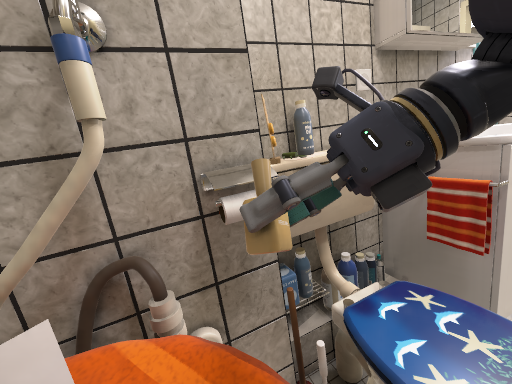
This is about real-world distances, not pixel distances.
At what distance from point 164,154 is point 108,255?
201 millimetres

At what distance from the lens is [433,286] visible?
37.21 inches

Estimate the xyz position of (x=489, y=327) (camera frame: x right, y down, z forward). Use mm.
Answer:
(533, 309, 503)

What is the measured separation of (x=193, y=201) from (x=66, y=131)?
0.223 meters

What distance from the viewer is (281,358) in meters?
0.570

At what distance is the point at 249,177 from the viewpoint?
376 mm

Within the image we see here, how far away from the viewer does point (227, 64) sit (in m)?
0.420

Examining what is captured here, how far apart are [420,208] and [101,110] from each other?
1.107 m

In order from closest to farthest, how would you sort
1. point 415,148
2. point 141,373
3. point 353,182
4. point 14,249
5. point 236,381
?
point 415,148, point 353,182, point 236,381, point 141,373, point 14,249

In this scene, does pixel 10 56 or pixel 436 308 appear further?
pixel 436 308

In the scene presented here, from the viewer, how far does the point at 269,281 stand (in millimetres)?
524

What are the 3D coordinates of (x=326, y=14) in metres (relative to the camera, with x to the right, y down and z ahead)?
(0.266, -0.669, 0.831)

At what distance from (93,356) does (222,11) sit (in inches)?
22.09

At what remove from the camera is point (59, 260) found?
0.358 metres

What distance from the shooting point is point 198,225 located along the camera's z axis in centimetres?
44.0

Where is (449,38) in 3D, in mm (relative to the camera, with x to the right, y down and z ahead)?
(834, -662, 950)

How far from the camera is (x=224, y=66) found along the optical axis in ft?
1.373

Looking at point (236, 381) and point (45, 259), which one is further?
point (45, 259)

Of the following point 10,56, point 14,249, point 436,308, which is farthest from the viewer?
point 436,308

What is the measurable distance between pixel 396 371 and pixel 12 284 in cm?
66.3

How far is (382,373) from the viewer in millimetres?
464

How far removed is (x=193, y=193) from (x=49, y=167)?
219mm

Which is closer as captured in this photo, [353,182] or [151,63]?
[353,182]
